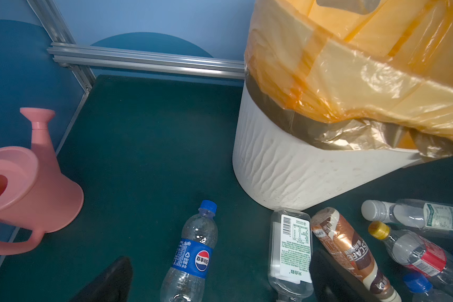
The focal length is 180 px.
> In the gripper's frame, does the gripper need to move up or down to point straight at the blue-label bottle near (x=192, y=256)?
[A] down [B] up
[A]
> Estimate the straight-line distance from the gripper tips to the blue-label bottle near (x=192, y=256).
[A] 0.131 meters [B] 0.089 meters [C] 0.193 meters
[C]
